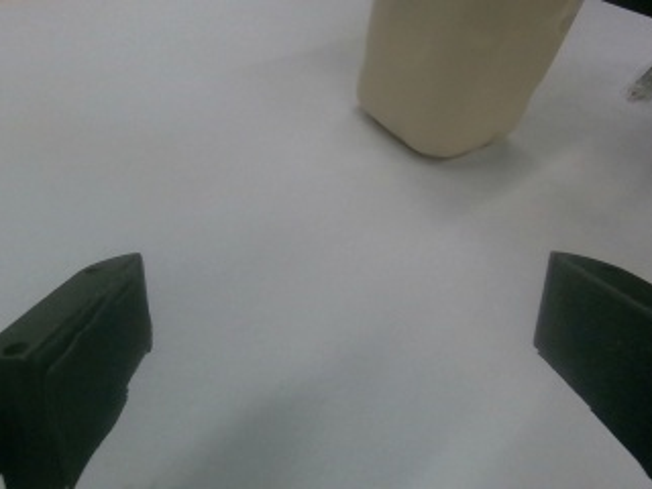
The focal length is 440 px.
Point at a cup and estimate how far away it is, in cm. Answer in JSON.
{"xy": [459, 72], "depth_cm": 20.7}
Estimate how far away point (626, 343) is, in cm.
7.2
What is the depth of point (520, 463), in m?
0.142
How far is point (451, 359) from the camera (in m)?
0.166
